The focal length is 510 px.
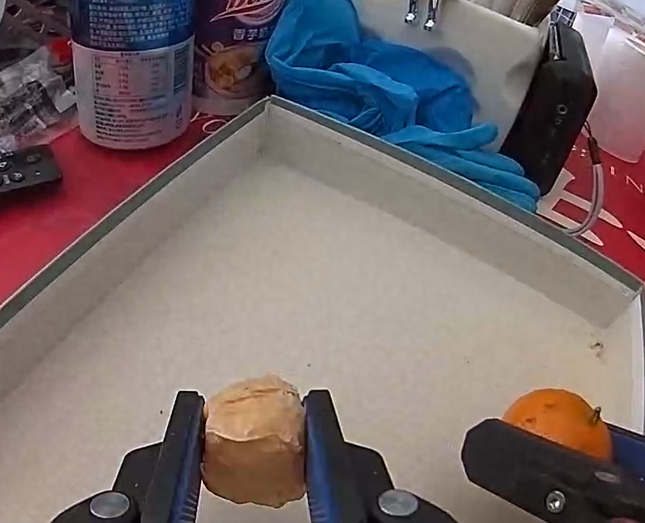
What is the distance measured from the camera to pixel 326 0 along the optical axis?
269 millimetres

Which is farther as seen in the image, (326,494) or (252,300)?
(252,300)

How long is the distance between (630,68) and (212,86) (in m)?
0.343

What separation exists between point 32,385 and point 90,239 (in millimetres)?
55

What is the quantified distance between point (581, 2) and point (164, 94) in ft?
4.934

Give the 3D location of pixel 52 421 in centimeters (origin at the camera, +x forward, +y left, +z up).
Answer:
(14.2, 8.6, -5.2)

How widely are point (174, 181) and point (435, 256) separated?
0.124 metres

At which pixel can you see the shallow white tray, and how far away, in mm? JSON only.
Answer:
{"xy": [346, 294], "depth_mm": 209}

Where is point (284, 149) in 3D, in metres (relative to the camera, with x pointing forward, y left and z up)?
(0.254, 0.018, 0.057)

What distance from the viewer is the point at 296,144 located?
25.1 cm

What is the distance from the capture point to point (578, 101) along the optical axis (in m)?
0.257

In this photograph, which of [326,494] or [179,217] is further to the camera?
[179,217]

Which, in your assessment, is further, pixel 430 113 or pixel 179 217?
pixel 430 113

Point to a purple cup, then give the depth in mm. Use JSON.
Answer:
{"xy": [243, 4], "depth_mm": 248}

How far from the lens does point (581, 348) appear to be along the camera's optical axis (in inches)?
8.64

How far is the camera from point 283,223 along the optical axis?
9.10 inches

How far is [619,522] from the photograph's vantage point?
76 mm

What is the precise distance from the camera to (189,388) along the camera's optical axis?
0.536ft

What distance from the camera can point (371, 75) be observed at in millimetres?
259

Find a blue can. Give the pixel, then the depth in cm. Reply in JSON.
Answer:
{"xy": [135, 46], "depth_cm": 21.2}
